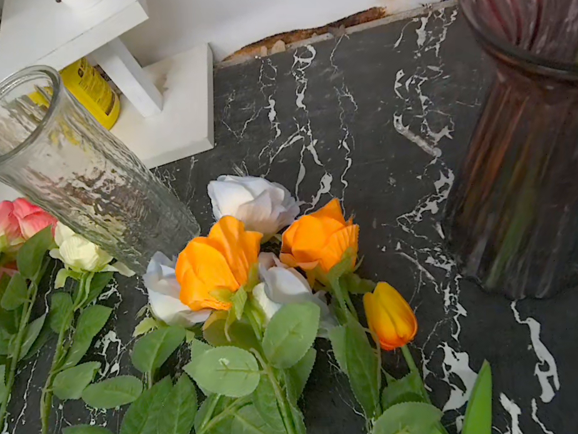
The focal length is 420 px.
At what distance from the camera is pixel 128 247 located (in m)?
0.362

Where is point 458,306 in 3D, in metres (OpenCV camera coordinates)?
(0.130, 0.064, 0.323)

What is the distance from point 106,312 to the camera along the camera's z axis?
0.404m

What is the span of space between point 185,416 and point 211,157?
252mm

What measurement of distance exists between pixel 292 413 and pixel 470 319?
0.148 meters

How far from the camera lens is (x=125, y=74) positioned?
0.460 m

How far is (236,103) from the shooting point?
1.625 feet

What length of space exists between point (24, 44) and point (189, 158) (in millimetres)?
183

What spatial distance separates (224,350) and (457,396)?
0.167 m

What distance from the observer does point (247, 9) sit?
50.7cm

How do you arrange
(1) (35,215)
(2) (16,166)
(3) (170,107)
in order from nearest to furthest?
(2) (16,166), (1) (35,215), (3) (170,107)

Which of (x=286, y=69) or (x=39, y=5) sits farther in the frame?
(x=286, y=69)

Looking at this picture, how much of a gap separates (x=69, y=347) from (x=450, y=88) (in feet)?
1.465

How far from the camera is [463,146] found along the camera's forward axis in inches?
15.02

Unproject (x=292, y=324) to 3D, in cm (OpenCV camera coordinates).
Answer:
(0.2, 7.0, 29.0)

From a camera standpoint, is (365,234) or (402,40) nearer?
(365,234)

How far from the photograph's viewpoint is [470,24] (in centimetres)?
16.0

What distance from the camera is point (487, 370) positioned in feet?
0.942

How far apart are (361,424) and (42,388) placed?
32.0 centimetres

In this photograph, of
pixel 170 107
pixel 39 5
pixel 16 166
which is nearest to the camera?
pixel 16 166

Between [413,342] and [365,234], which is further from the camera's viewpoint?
[365,234]

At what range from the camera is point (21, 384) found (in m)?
0.422

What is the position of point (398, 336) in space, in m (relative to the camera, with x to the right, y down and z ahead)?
(0.077, 0.079, 0.298)
